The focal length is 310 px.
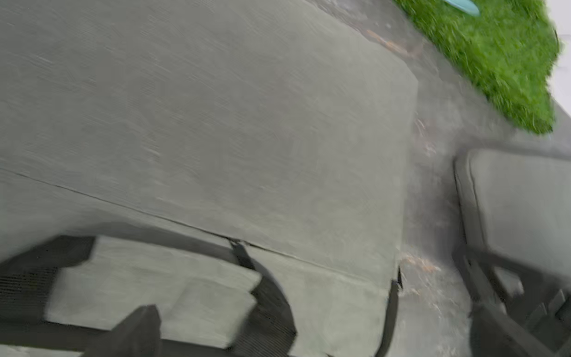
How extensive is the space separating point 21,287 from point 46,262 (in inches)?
0.72

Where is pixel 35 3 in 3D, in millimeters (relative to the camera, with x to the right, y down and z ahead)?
(-174, -116, 219)

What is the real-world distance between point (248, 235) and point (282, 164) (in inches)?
2.43

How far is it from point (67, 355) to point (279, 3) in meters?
0.311

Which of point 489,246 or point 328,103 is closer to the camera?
point 328,103

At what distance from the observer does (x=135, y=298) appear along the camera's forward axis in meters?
0.219

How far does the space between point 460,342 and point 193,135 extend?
1.229 ft

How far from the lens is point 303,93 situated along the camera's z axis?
29.3cm

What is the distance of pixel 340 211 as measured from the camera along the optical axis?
29.7cm

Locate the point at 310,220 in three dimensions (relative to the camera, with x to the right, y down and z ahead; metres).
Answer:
(0.023, 0.033, 0.279)

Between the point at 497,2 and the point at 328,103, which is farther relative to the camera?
the point at 497,2

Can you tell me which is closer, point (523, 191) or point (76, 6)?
point (76, 6)

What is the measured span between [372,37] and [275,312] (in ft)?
1.034

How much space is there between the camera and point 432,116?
0.404 m

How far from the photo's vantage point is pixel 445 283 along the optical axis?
37.4cm

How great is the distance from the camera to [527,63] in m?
0.444

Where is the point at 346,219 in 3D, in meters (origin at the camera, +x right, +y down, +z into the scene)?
(0.060, 0.036, 0.301)

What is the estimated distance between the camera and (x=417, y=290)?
35.5 centimetres

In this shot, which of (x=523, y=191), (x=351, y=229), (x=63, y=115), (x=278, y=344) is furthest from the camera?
(x=523, y=191)

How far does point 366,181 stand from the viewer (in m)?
0.318

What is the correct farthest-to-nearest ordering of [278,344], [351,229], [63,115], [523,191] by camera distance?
[523,191] → [351,229] → [278,344] → [63,115]

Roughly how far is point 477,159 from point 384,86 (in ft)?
0.498

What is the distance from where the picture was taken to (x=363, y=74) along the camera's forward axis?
337 mm
